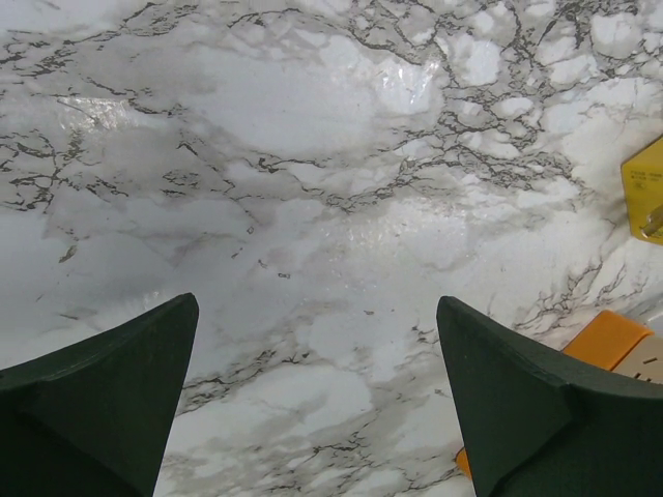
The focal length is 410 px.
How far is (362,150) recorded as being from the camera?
0.194 m

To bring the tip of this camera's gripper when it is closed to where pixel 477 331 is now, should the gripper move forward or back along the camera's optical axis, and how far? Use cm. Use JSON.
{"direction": "back", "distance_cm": 4.1}

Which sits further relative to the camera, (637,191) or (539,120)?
(637,191)

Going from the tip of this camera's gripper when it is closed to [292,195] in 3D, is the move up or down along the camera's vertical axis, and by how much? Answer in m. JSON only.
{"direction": "up", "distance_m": 0.046}

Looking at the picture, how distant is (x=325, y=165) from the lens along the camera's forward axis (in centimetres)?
19.0

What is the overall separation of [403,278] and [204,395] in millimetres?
121

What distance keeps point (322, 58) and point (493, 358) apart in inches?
5.58

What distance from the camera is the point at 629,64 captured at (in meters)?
0.234

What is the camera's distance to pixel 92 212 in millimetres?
163

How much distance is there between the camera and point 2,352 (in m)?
0.167

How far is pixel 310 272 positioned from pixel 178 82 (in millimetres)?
102

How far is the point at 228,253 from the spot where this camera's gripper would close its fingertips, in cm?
6.0

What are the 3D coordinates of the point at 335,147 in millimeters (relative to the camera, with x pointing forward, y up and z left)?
(189, 49, 0)

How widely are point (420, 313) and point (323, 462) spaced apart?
0.108m

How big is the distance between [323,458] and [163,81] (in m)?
0.218

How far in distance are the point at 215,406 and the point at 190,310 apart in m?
0.090

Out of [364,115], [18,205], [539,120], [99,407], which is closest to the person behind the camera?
[99,407]

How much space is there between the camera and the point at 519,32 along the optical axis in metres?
0.204

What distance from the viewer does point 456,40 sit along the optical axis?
0.194m

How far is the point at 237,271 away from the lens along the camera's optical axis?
191 mm

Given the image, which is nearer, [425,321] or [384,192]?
[384,192]

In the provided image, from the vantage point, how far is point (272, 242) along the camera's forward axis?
0.193m

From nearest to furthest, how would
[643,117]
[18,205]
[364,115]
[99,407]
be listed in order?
[99,407] < [18,205] < [364,115] < [643,117]

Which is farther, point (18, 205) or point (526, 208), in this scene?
point (526, 208)

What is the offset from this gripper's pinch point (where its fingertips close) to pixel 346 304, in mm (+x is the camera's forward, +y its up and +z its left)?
(68, -9, -13)

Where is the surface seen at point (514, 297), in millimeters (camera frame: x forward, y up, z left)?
(258, -28, -114)

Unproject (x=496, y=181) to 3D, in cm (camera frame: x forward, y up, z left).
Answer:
(22.7, 4.0, -9.1)
